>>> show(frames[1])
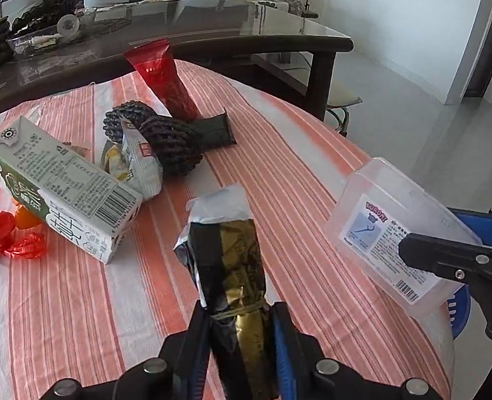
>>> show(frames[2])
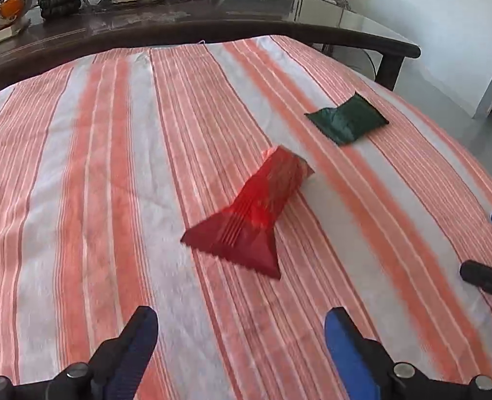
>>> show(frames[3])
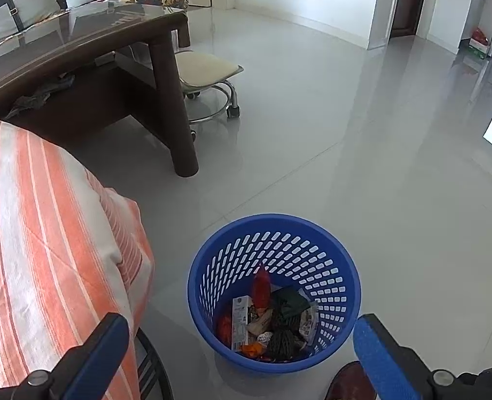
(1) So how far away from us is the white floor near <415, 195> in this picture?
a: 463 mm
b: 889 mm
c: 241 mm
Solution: b
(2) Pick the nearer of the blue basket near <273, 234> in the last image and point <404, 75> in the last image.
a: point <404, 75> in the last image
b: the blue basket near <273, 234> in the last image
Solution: b
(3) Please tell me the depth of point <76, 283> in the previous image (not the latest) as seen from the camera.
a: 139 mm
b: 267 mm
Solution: a
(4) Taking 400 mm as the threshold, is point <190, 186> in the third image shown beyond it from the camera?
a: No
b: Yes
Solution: b
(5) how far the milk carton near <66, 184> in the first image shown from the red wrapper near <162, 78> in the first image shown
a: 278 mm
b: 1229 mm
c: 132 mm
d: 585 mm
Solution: c
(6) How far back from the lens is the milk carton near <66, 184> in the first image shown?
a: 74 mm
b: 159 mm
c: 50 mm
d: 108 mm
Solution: b
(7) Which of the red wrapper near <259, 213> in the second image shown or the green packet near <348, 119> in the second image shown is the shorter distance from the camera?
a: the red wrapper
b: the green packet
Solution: a
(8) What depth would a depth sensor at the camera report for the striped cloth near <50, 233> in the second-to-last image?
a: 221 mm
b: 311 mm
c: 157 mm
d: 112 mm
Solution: c
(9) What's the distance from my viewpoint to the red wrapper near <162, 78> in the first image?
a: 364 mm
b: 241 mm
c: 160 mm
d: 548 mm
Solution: b
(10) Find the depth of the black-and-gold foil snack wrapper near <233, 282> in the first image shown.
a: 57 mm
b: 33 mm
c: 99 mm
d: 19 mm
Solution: c
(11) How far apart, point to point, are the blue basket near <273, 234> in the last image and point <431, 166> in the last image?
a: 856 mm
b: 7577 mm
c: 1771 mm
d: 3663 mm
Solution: a
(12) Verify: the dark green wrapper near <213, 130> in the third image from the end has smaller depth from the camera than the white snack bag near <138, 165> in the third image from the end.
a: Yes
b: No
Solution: b
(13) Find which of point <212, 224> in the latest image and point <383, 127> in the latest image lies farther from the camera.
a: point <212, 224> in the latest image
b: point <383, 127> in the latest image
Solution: b
